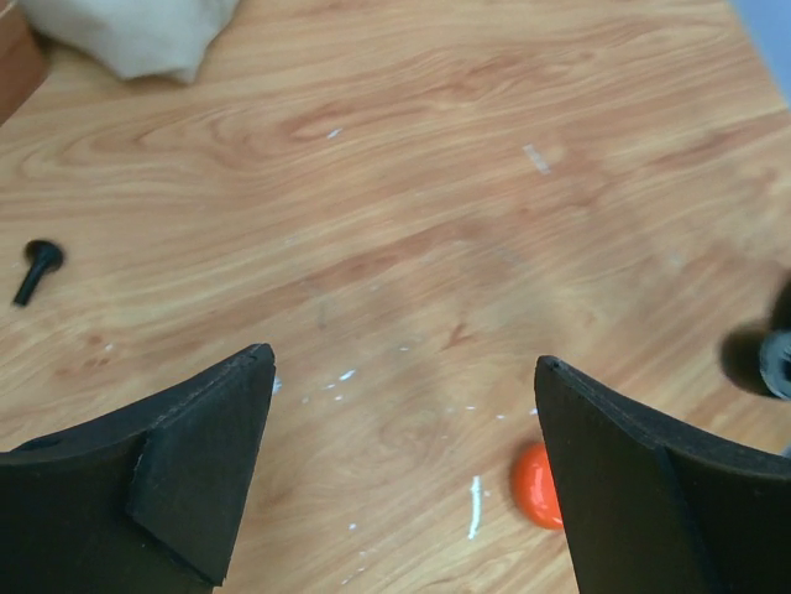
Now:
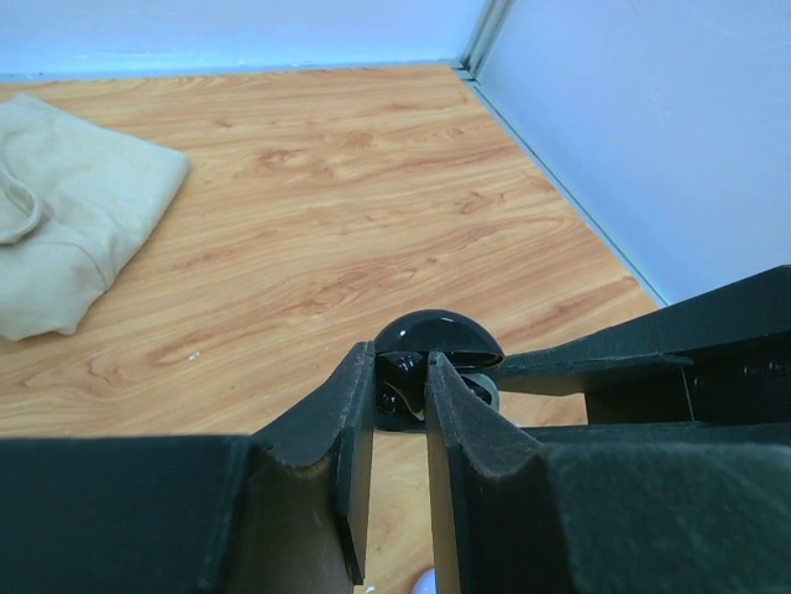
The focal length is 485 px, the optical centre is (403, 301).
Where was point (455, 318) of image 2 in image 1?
moved
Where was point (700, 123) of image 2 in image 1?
out of view
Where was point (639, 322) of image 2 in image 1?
moved
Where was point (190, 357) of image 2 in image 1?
[332, 133]
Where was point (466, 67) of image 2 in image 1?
out of view
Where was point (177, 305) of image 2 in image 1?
[308, 64]
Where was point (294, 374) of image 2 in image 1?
[449, 170]
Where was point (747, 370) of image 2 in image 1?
out of view
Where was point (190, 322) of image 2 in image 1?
[327, 89]
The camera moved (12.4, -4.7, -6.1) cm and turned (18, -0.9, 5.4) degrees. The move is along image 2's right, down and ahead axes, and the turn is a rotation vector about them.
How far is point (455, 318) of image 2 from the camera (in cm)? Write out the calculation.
In image 1: it moved, so can't triangulate
Depth by eye ≈ 16.0 cm
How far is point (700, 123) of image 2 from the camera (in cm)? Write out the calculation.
In image 1: out of view, so can't triangulate
Depth by eye ≈ 59.5 cm
